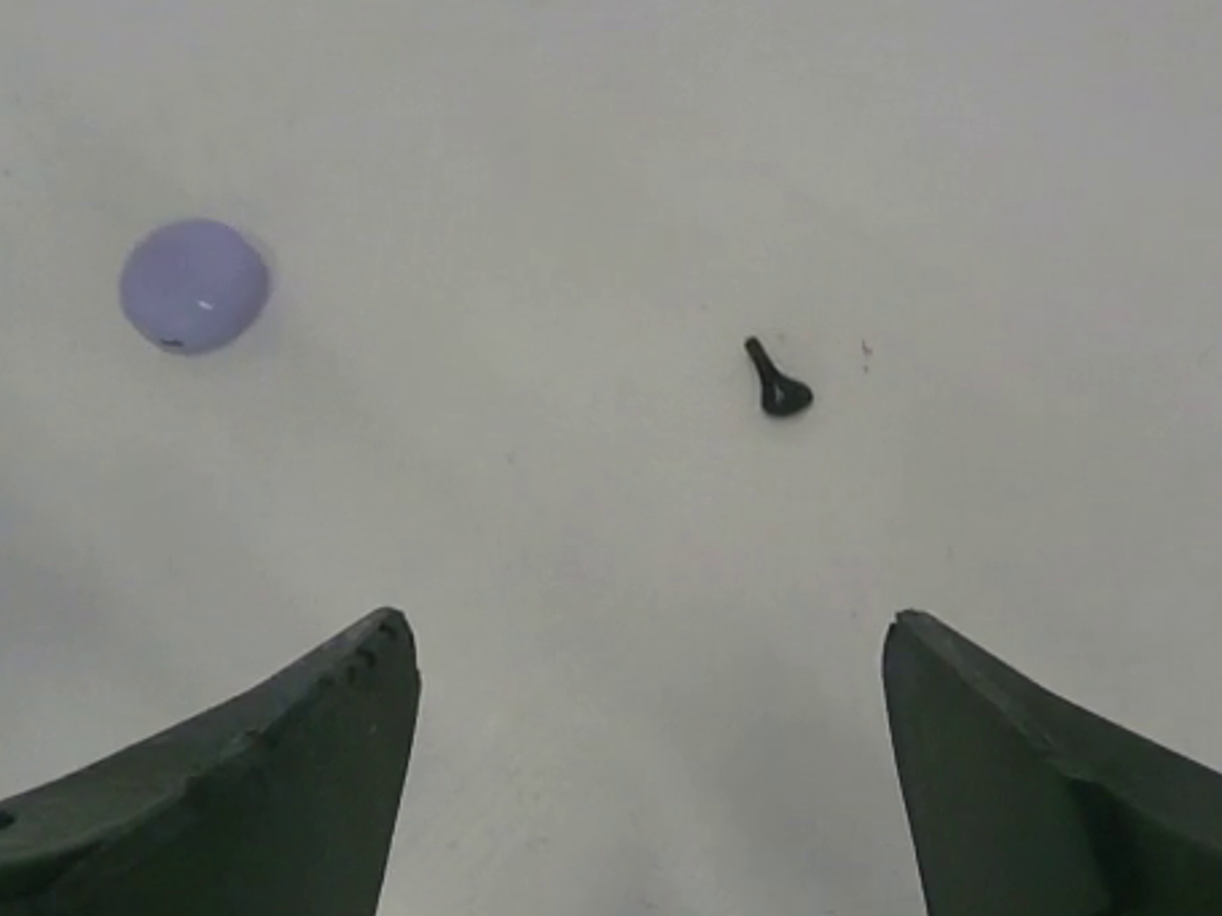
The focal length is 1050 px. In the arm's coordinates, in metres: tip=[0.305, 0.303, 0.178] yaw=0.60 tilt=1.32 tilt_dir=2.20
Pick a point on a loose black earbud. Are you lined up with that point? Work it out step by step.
Loose black earbud: pixel (780, 382)
Going straight down, the gripper lands at: (721, 812)
Error right in the picture ≈ 0.022 m
Error up in the picture ≈ 0.130 m
Picture right, in the arm's axes = (cos(yaw), sin(yaw)) = (cos(0.60), sin(0.60)) = (0.825, 0.565)
Picture up, in the arm's axes = (-sin(yaw), cos(yaw)) = (-0.565, 0.825)
Move = error right * picture right + error up * picture up = 0.022 * (0.825, 0.565) + 0.130 * (-0.565, 0.825) = (-0.055, 0.120) m
Goal = tip + move = (0.305, 0.303) + (-0.055, 0.120) = (0.250, 0.423) m
Distance to move = sqrt((-0.055)^2 + 0.120^2) = 0.132 m
Lined up (within 0.02 m)? 0.132 >= 0.02, so no
